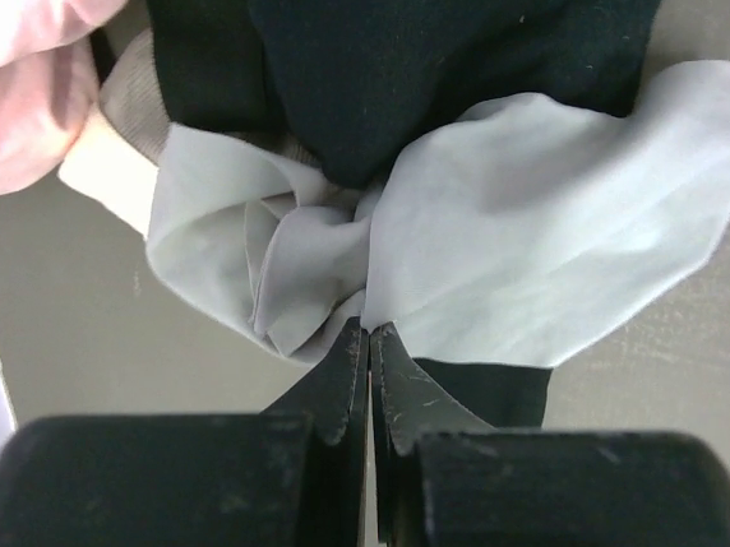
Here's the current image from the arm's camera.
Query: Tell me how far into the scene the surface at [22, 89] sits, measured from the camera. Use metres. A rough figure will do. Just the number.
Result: 0.16
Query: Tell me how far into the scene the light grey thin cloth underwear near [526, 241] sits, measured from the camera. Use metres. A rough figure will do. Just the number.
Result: 0.14
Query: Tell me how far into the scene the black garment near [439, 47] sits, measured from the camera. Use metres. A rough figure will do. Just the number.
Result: 0.12
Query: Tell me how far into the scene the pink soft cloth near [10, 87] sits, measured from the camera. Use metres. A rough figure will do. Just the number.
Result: 0.16
